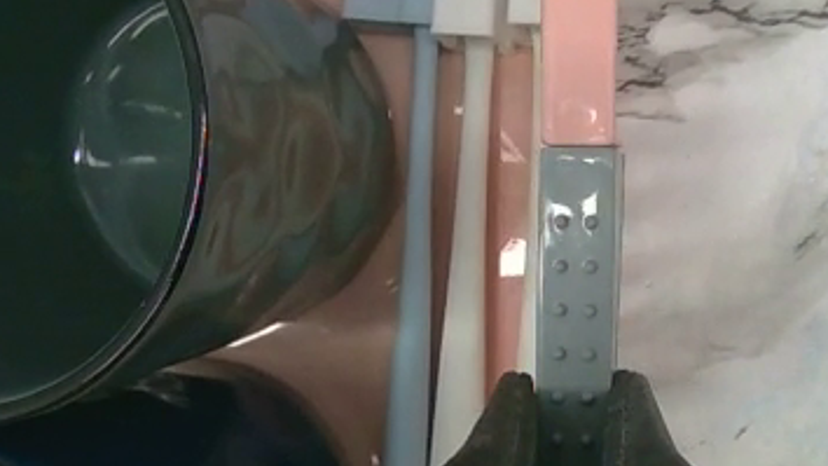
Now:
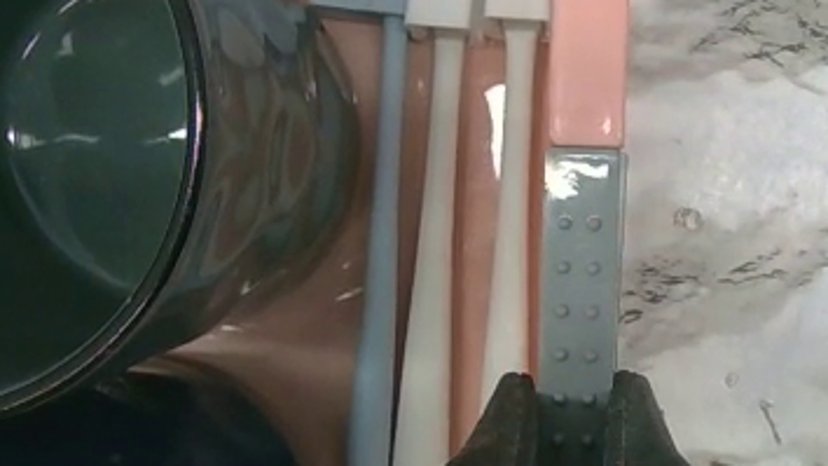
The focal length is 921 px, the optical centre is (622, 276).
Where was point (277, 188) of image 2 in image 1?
moved
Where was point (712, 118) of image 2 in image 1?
out of view
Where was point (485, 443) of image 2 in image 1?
on the gripper
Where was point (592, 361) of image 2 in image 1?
moved
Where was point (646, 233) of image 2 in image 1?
out of view
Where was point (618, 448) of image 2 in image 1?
on the gripper
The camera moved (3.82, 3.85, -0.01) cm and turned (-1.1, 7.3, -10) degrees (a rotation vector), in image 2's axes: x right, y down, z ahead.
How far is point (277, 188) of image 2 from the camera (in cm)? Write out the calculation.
In image 1: it moved, so can't triangulate
Estimated depth ≈ 15.6 cm
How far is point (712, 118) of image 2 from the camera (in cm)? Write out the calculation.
In image 1: out of view, so can't triangulate
Estimated depth ≈ 21.5 cm
